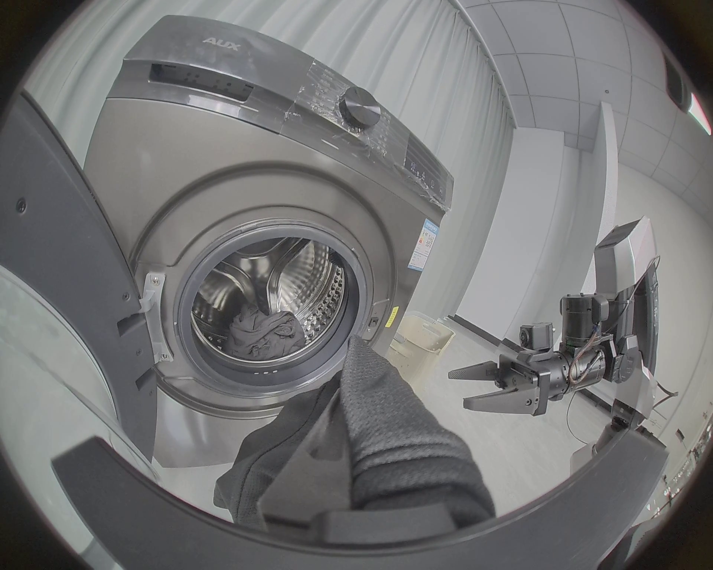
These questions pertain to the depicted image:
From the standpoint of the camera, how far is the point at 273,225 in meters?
0.216

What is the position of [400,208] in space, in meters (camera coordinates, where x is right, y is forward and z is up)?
(0.079, 0.317, 0.132)

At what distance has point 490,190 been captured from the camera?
5.618 ft

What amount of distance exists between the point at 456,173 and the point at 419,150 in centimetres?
128.5

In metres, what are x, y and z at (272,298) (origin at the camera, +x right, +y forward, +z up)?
(-0.245, 0.545, -0.042)

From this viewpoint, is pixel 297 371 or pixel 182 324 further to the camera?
pixel 297 371

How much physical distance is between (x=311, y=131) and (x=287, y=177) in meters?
0.061

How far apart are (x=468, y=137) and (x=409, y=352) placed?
5.435 feet

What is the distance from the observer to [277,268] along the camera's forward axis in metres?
0.517

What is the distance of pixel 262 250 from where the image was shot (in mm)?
472

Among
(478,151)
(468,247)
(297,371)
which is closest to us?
(297,371)

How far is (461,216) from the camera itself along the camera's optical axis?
1.483 meters

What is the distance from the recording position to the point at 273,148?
174 millimetres

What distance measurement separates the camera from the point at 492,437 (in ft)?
2.116

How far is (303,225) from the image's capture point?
0.238 m

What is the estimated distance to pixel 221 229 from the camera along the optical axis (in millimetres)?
186

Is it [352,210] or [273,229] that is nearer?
[273,229]

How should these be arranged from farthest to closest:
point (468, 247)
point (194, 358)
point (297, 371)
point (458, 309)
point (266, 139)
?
point (458, 309) → point (468, 247) → point (297, 371) → point (194, 358) → point (266, 139)

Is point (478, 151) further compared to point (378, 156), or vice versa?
point (478, 151)

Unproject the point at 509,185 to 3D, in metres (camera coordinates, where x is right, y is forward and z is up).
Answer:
(1.947, 1.860, 1.255)

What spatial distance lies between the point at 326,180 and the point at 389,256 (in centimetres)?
18.2

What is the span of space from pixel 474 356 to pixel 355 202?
70.68 inches

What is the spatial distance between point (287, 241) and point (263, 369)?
331 mm
